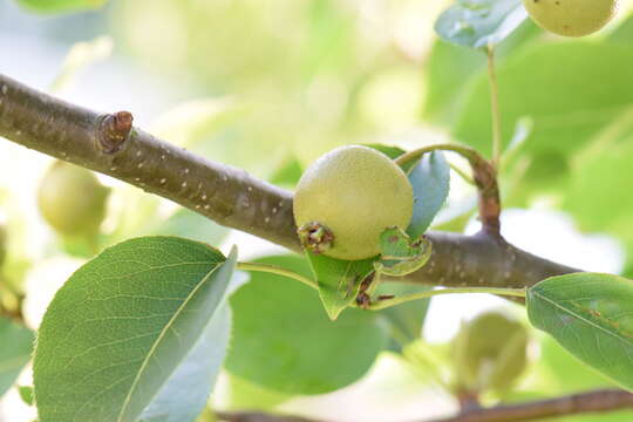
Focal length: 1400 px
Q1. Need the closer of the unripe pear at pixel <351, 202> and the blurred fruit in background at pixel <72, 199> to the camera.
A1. The unripe pear

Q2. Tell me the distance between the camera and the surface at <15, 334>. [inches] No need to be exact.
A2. 18 inches

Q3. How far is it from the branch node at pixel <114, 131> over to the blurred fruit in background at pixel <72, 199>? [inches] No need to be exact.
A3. 7 inches

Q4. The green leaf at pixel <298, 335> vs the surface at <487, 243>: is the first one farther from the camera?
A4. Yes

